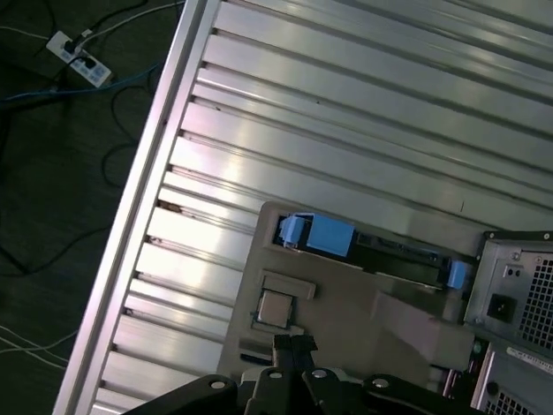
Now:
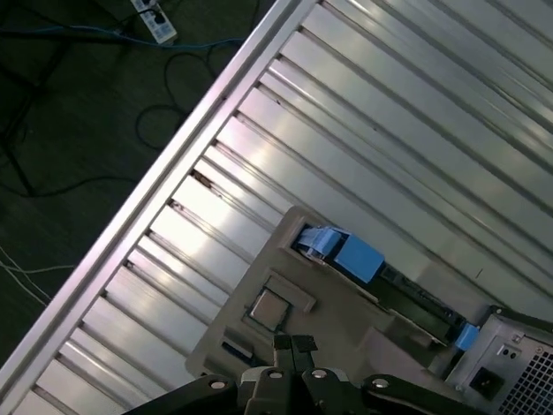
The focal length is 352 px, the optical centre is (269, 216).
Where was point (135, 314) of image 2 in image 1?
[154, 357]
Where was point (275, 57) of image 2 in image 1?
[200, 66]
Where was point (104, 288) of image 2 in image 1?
[112, 341]
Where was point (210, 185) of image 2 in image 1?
[180, 210]
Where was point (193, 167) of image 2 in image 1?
[158, 197]
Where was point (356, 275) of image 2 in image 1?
[332, 252]
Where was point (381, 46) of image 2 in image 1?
[297, 22]
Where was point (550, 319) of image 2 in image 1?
[543, 226]
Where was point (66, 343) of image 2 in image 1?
[94, 406]
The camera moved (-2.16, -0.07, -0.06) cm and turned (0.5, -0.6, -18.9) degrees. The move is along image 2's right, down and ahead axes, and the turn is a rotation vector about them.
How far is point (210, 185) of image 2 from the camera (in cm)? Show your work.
Same point in image 1: (180, 210)
Lens distortion: small
Corrected for the turn = (180, 210) rotated by (-0.5, 0.6, 18.9) degrees = (190, 185)
Parallax in x = 190 - 210 = -20 px
Pixels from centre = 190 - 269 = -79 px
Depth = (focal length · move right - pixels from centre · move ahead) / parallax = (352 · (-2.16) - (-79) · (-0.06)) / (-20) = (-760.32 - 4.74) / (-20) = -765.06 / (-20) = 38.3 cm
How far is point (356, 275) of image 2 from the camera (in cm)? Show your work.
Same point in image 1: (332, 252)
Lens distortion: small
Corrected for the turn = (332, 252) rotated by (-0.5, 0.6, 18.9) degrees = (320, 274)
Parallax in x = 320 - 356 = -36 px
Pixels from centre = 320 - 269 = 51 px
Depth = (focal length · move right - pixels from centre · move ahead) / parallax = (352 · (-2.16) - 51 · (-0.06)) / (-36) = (-760.32 - (-3.06)) / (-36) = -757.26 / (-36) = 21.0 cm
